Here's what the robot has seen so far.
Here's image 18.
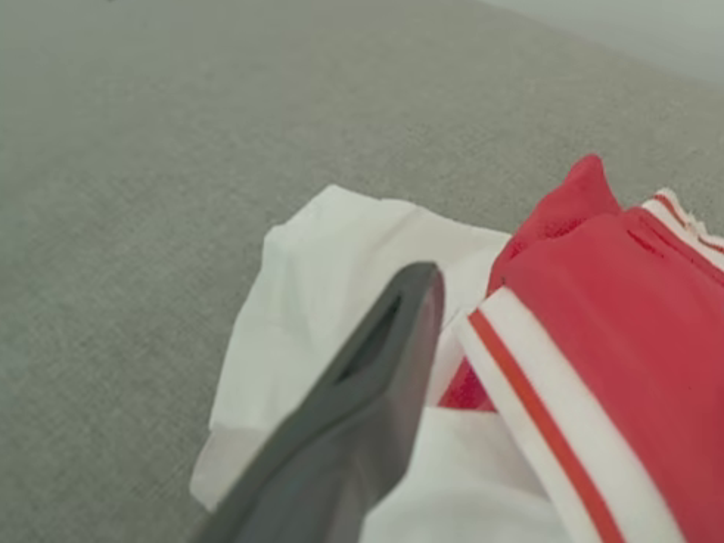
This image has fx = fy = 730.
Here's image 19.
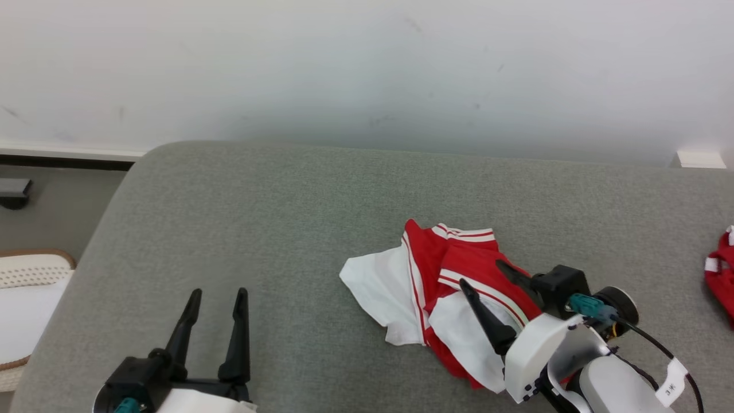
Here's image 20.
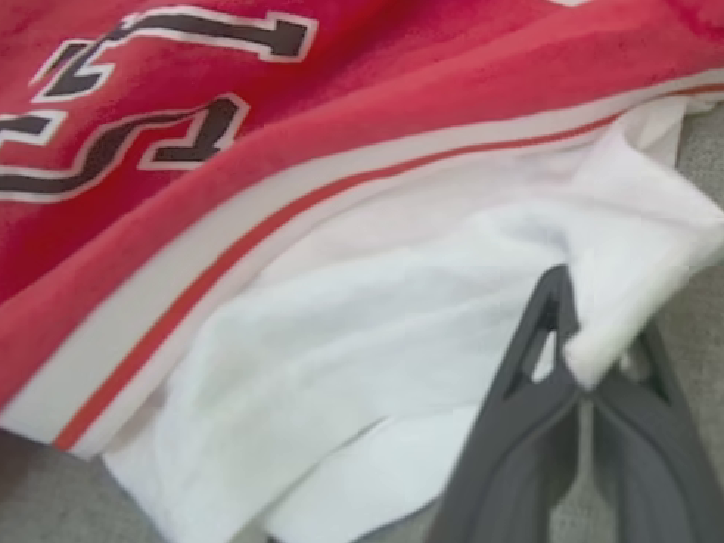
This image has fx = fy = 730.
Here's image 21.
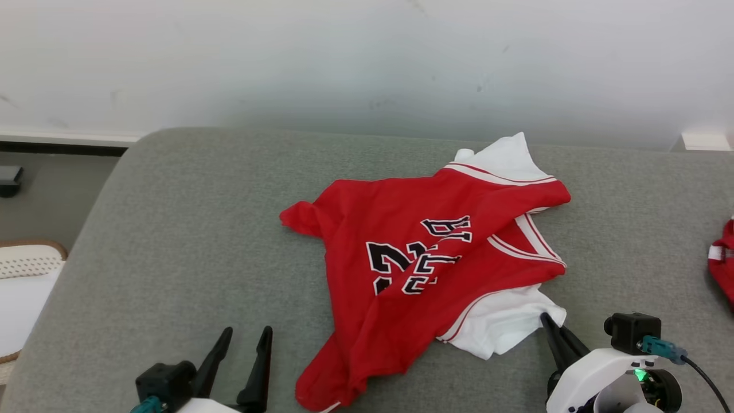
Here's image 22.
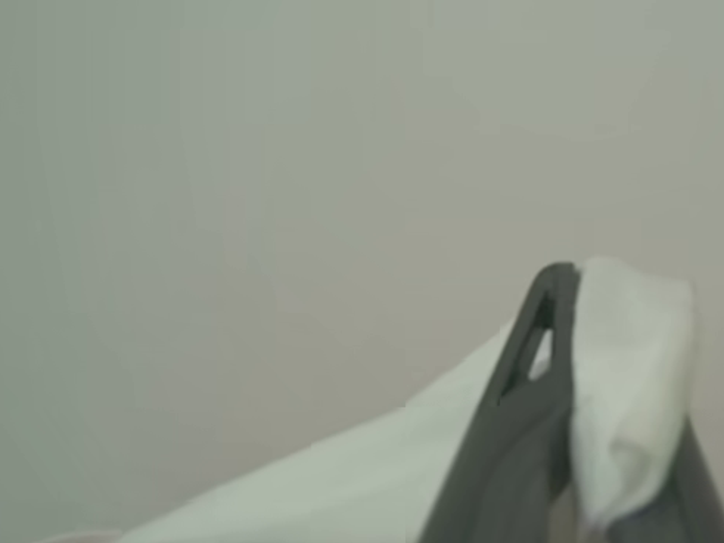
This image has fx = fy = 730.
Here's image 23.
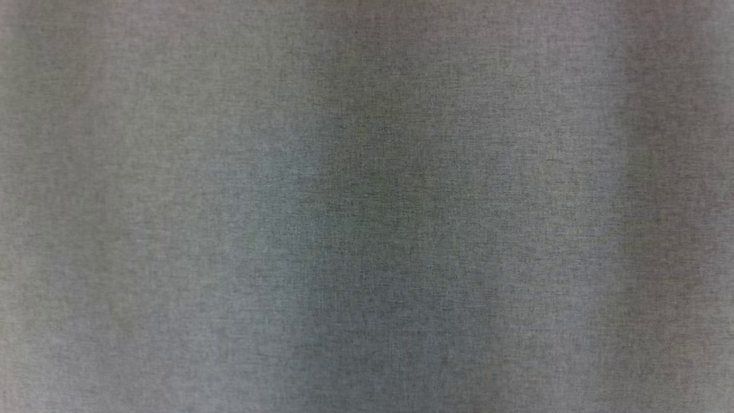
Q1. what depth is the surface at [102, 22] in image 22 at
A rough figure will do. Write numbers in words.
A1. forty-three centimetres

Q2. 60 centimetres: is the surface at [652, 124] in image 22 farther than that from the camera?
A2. no

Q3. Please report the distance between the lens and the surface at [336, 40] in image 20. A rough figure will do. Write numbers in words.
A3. eighteen centimetres

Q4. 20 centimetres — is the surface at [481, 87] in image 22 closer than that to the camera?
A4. no

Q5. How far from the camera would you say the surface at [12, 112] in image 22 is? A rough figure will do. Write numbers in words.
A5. forty-seven centimetres

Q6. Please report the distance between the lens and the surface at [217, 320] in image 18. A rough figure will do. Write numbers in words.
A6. twenty-eight centimetres

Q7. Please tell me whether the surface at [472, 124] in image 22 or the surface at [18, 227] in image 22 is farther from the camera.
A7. the surface at [18, 227] in image 22

